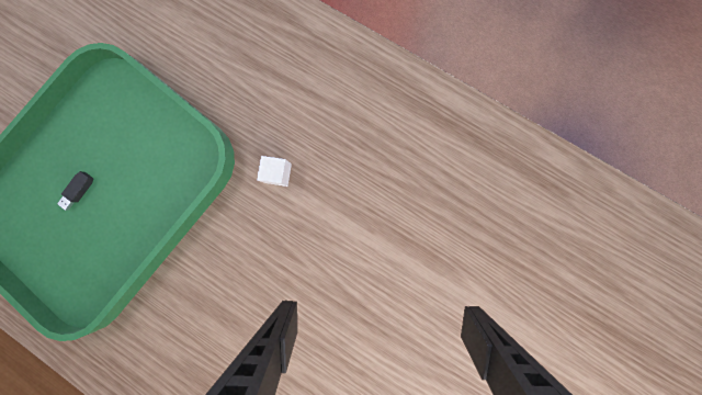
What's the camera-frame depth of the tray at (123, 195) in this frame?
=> approximately 32.4 cm
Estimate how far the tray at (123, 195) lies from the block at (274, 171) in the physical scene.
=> approximately 18.6 cm
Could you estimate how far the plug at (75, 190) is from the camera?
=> approximately 31.9 cm
